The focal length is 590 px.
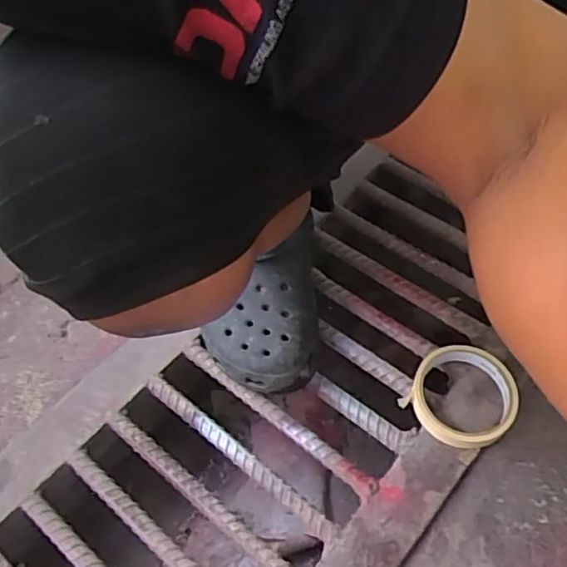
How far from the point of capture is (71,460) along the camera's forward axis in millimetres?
531

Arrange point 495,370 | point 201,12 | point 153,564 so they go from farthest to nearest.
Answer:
point 153,564
point 495,370
point 201,12

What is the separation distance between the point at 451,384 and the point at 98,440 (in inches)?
13.33

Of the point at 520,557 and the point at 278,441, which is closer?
the point at 520,557

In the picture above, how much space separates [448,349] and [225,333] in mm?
211

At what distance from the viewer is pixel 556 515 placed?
0.49 metres

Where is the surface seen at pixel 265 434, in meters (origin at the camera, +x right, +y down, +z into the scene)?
(-0.020, 0.169, 0.666)

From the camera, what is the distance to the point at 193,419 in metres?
0.55

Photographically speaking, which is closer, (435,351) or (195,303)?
(195,303)

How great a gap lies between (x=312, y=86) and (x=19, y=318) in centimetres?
52.9

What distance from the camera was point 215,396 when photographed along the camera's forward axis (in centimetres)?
69.7

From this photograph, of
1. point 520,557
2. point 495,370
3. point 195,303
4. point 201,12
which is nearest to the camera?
point 201,12

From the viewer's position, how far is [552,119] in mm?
201

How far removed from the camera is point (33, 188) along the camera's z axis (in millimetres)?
197

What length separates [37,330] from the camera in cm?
61.3

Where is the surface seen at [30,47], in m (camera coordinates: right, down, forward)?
(-0.081, -0.076, 0.190)

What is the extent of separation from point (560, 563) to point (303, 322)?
287 mm

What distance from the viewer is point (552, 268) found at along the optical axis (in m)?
0.18

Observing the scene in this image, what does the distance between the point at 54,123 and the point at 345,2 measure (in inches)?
3.84

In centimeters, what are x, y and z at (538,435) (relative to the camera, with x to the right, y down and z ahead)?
(22.9, 13.6, 53.4)

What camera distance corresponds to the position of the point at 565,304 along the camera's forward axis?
0.18m

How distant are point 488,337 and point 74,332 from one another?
1.362 ft
